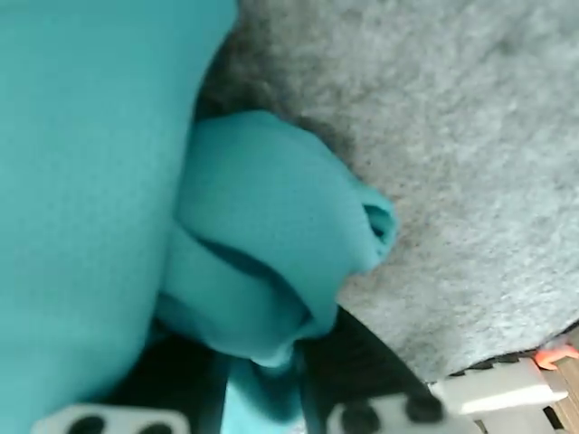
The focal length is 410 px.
**Question:** Which lies at a shorter distance from the camera: pixel (x=33, y=189) or pixel (x=374, y=366)?
**Answer:** pixel (x=33, y=189)

**Question:** Give the 3D distance separating pixel (x=14, y=138) and pixel (x=62, y=254). (Unit: millimetres)
**Answer:** 19

**Question:** Work out how far pixel (x=20, y=224) is from pixel (x=374, y=366). (Unit: millimetres)
**Answer:** 75

**Question:** Estimate the real-world distance between pixel (x=70, y=202) and pixel (x=70, y=250). (Unit: millimetres)
**Answer:** 8

**Question:** Let me know whether pixel (x=70, y=202) is farther from the camera than 100 mm. Yes or no?
**Answer:** No

